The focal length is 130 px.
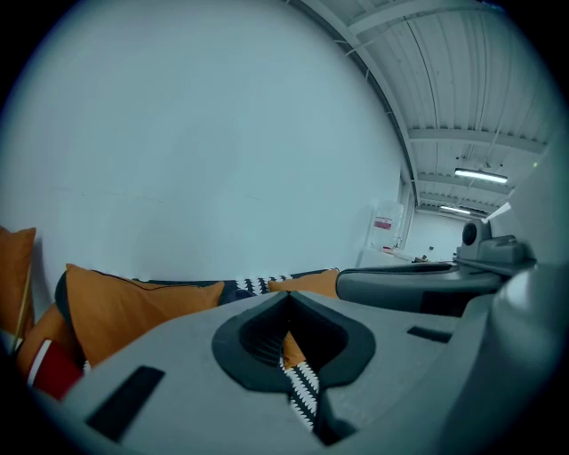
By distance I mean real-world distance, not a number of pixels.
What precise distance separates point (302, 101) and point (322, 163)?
376 mm

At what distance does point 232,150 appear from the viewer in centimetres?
45.9

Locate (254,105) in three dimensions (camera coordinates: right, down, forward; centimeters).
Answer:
(-14.0, -52.6, 45.6)

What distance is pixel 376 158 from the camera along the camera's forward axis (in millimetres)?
1229

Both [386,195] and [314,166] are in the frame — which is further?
[386,195]

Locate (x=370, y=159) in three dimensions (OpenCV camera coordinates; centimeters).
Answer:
(83.5, -67.3, 113.8)

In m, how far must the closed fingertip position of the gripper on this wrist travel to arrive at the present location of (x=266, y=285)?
0.565

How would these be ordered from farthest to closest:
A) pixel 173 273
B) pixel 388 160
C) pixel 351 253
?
pixel 388 160, pixel 351 253, pixel 173 273

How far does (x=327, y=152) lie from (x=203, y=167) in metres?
0.704

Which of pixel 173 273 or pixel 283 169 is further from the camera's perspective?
pixel 283 169

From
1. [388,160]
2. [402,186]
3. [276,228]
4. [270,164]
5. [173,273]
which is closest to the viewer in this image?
[173,273]

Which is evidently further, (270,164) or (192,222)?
(270,164)

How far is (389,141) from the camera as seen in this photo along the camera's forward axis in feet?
4.909

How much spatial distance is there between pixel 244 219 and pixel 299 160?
0.409m

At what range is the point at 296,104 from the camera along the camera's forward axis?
56.6 centimetres

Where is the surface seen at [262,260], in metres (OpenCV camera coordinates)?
(-0.120, 0.171, 0.644)

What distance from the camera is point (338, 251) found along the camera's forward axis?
41.31 inches

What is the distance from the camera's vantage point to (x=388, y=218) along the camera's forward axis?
44.67 inches

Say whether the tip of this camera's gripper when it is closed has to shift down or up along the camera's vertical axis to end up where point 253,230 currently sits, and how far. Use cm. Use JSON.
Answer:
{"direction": "up", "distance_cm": 3.4}

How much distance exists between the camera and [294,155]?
0.630 meters

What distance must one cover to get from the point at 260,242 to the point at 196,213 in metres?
0.304

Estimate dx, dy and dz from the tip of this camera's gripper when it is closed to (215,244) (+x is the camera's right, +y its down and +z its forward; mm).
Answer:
(-294, 21, 388)

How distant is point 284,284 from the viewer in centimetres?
57.8

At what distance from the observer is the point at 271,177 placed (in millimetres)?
584

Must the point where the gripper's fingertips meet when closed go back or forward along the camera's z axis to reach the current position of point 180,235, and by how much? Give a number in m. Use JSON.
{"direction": "forward", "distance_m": 0.303}

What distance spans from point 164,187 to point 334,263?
116.1 centimetres

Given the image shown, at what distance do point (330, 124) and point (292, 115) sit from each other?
1.038 feet
